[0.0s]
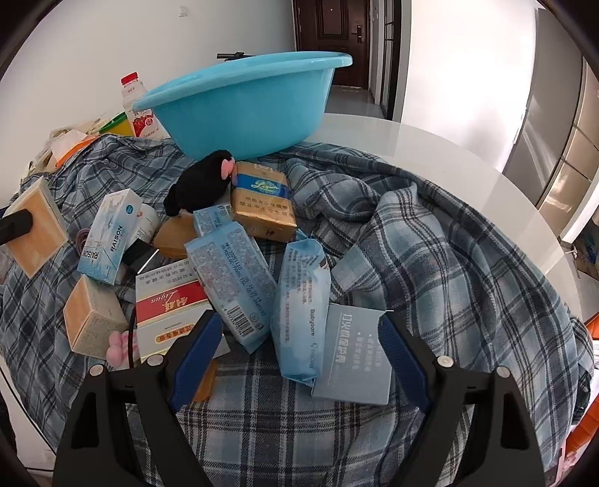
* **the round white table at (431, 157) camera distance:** 30.9 cm.
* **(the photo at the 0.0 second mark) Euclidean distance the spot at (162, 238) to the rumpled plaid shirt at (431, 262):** 23.5 cm.
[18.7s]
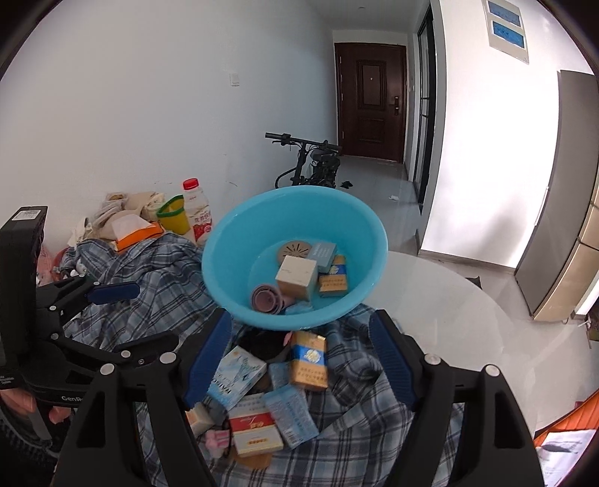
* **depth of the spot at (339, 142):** 384.1 cm.
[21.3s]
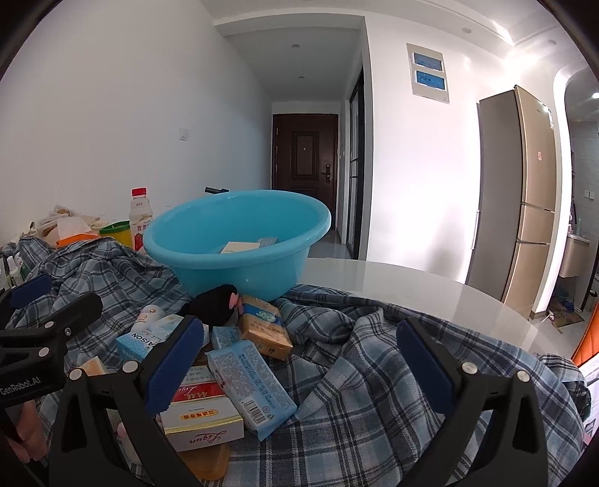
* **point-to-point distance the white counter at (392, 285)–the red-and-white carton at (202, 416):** 40.8 cm.
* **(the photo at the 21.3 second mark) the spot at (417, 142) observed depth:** 134.6 cm.
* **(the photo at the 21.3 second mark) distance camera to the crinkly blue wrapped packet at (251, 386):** 15.4 cm.
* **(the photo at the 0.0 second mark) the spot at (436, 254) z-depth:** 15.0 cm.
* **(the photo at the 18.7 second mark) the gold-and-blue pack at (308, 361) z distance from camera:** 29.4 cm.
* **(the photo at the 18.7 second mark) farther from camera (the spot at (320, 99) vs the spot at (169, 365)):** The spot at (320, 99).
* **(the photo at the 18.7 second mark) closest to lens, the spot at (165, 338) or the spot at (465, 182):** The spot at (165, 338).
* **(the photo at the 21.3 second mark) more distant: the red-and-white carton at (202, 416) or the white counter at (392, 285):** The white counter.
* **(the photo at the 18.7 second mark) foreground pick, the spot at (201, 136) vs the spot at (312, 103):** The spot at (201, 136).
